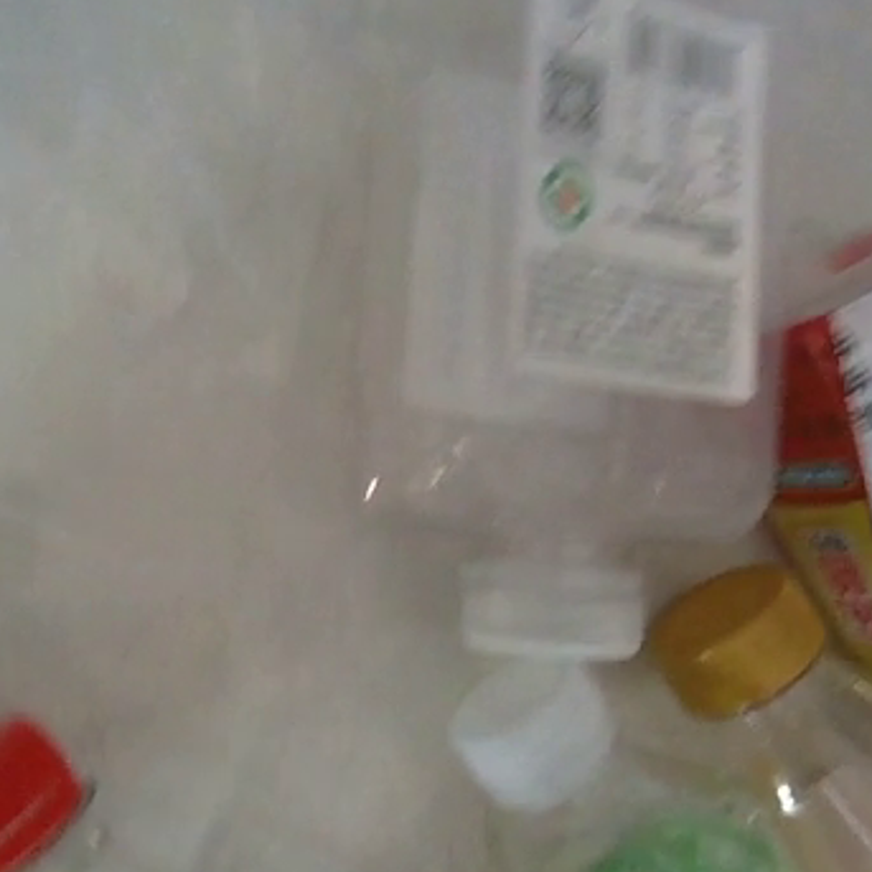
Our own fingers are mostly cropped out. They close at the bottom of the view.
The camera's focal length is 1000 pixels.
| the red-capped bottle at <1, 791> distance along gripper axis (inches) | 2.2 |
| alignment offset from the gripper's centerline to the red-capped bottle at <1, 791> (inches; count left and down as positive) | (+2.7, +1.7) |
